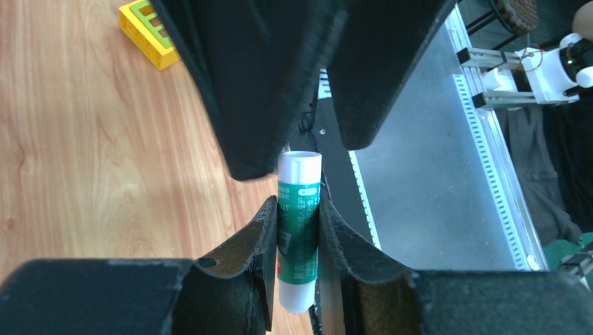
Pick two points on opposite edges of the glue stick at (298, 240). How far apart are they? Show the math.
Real span ≈ 7.7 cm
Endpoints: (298, 313), (299, 151)
Span in pixels = √((299 − 298)² + (313 − 151)²) = 162 px
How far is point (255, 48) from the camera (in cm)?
6.8
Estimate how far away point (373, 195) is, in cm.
46.1
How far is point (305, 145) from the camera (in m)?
0.42
